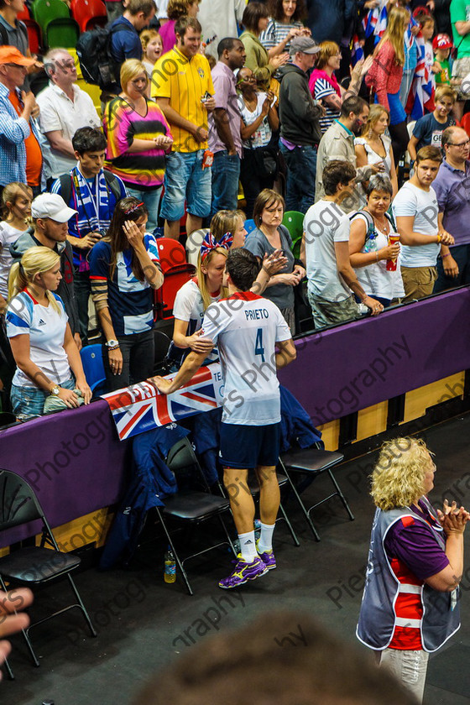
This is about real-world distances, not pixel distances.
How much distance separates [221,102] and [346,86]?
3.04m

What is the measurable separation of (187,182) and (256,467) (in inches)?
139

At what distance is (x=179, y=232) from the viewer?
876 centimetres

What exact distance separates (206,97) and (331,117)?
1848mm

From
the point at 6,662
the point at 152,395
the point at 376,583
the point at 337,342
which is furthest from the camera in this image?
the point at 337,342

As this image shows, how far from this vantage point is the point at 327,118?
31.5ft

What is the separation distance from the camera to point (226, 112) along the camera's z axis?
8633 millimetres

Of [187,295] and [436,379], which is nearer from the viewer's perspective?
[187,295]

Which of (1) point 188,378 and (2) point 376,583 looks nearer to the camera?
(2) point 376,583

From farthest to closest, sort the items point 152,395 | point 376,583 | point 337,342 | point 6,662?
point 337,342 → point 152,395 → point 6,662 → point 376,583

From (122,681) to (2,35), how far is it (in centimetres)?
522

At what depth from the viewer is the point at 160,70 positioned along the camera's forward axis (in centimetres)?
805

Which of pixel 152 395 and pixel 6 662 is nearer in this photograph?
pixel 6 662

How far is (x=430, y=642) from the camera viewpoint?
12.5ft

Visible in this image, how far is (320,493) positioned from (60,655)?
8.36 ft

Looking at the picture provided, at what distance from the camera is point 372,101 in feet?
34.4

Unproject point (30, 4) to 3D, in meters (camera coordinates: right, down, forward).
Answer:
(-2.04, -3.47, 9.09)

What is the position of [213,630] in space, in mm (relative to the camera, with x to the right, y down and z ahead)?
(-121, 1579, 5172)

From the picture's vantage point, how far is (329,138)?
844cm

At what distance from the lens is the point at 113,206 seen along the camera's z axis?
21.4 feet

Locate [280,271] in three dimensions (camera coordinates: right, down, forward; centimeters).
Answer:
(34, -61, 685)

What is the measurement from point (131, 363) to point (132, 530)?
123 centimetres

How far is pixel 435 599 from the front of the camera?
12.5ft
